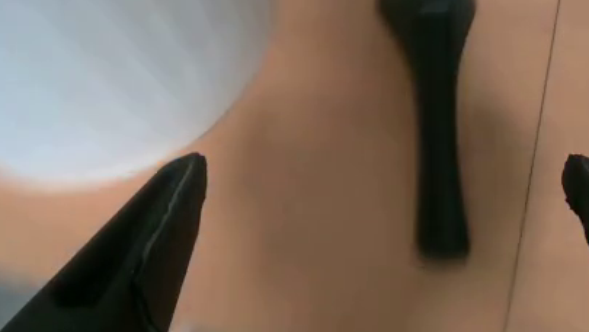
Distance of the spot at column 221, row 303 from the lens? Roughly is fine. 203 mm
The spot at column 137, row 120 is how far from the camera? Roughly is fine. 191 mm
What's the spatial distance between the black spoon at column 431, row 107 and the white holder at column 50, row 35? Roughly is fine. 144 mm
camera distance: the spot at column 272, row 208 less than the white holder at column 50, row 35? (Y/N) N
